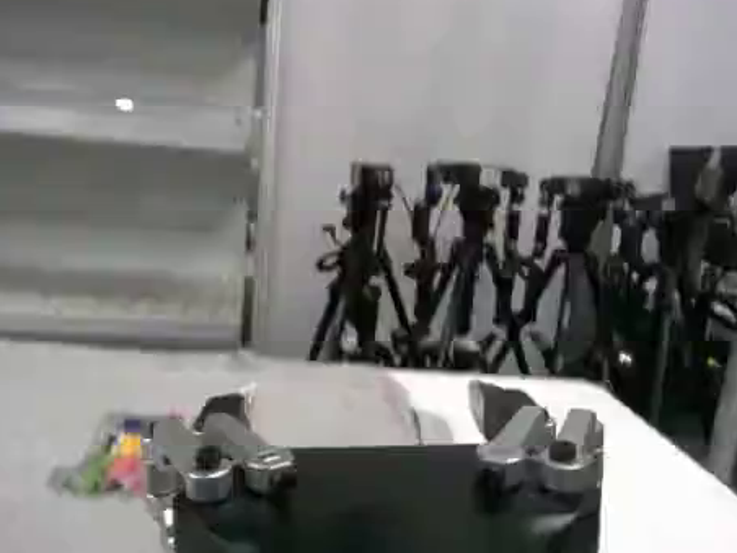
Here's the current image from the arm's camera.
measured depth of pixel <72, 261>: 1.34 metres
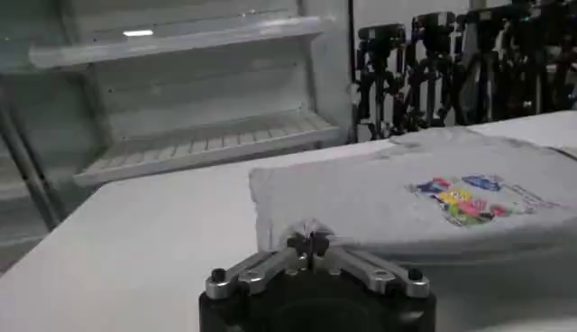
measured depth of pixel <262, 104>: 1.37 metres
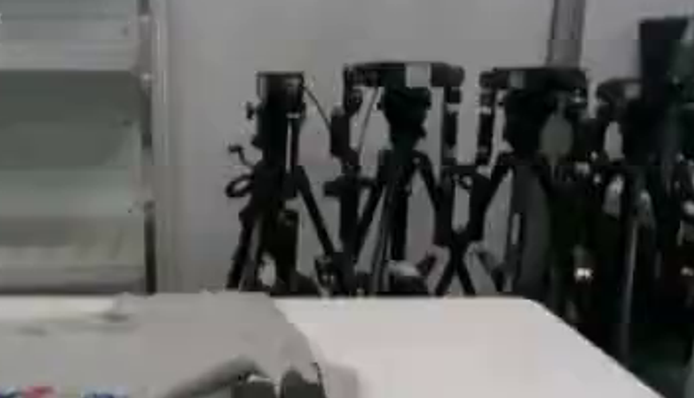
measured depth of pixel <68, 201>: 1.42 metres
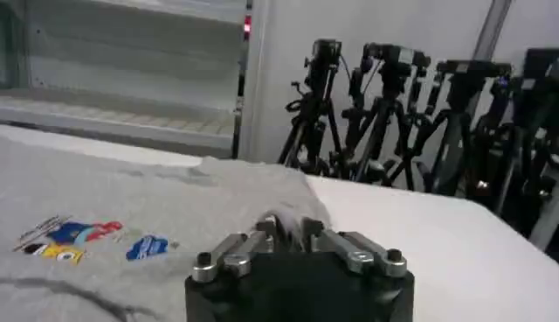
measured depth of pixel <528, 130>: 1.05 metres
